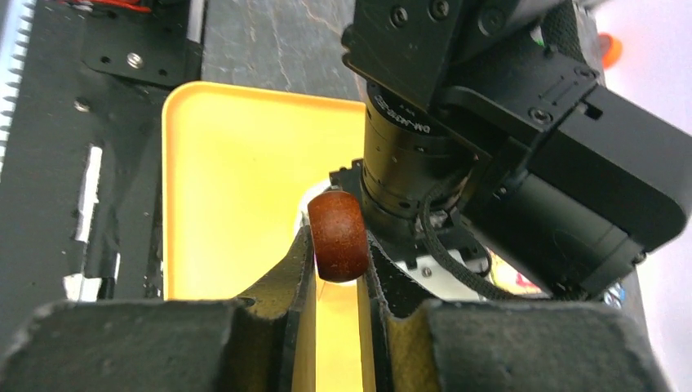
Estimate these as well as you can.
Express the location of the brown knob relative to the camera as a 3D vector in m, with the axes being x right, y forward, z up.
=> (-0.002, 0.103, -0.008)
